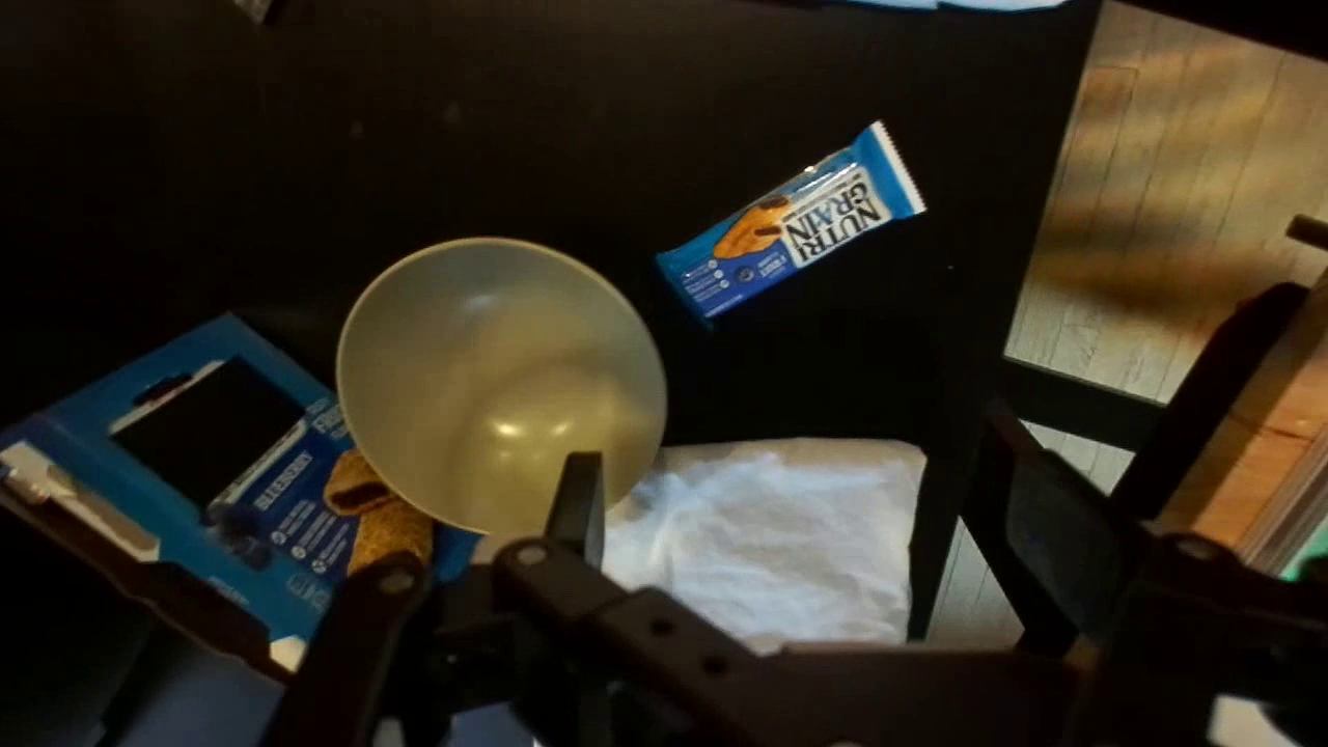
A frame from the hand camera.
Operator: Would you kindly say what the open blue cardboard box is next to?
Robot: The open blue cardboard box is next to the pale round bowl.
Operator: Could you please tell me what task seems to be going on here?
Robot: It looks like a gripper is being used to handle or pack snack bars at a dark table.
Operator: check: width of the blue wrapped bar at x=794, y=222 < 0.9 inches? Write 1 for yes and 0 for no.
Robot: 0
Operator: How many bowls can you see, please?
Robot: There is one bowl.
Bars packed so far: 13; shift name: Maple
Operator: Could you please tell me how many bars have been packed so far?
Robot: 13 bars
